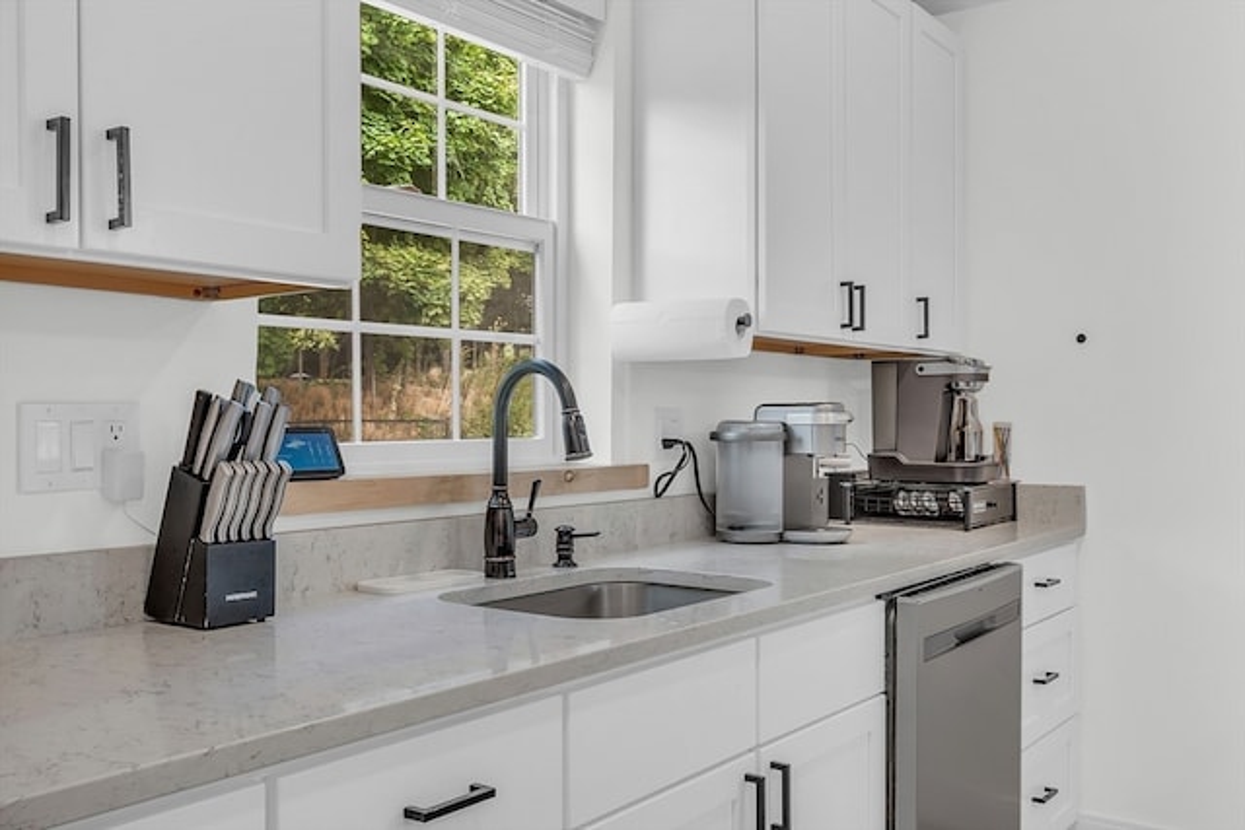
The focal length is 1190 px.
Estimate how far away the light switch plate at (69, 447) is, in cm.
163.9
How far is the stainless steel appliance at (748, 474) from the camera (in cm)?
275.8
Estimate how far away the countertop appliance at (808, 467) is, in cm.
277.1
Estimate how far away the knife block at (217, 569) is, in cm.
164.0
